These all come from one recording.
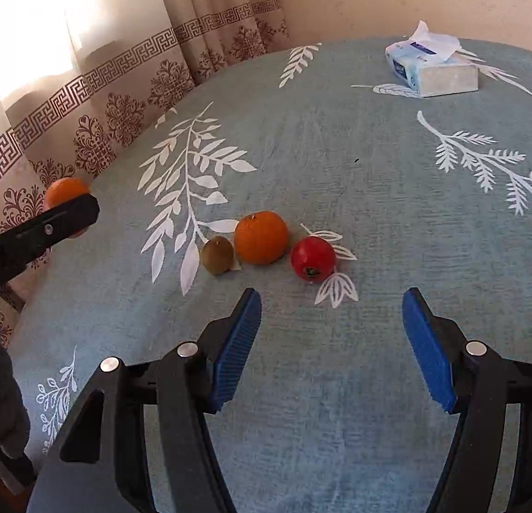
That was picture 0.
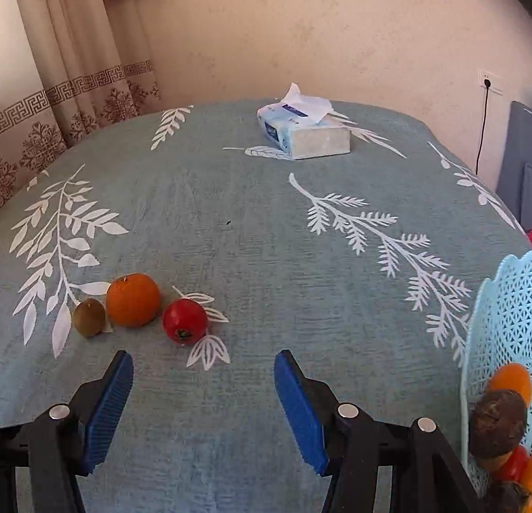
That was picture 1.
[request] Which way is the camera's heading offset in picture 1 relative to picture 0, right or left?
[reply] right
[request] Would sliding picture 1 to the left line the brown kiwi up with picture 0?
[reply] no
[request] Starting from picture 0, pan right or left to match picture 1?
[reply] right
